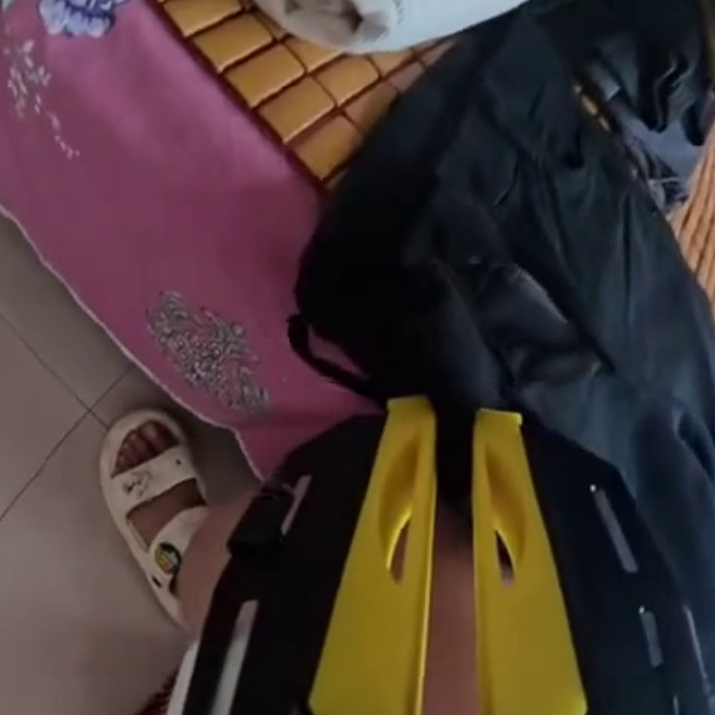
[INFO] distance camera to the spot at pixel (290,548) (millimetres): 83
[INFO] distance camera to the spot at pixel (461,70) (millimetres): 303
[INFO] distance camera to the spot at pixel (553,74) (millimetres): 349
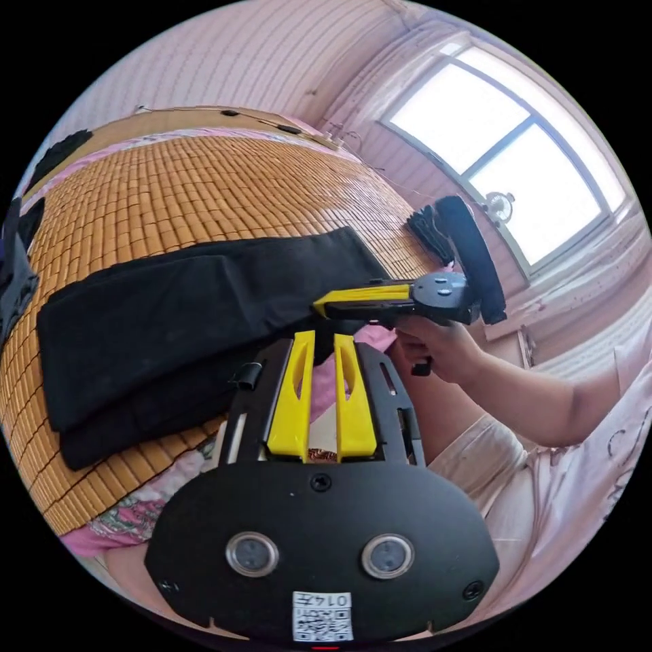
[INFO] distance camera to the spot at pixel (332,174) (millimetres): 643
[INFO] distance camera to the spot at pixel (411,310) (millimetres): 170
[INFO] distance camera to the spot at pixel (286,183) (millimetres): 445
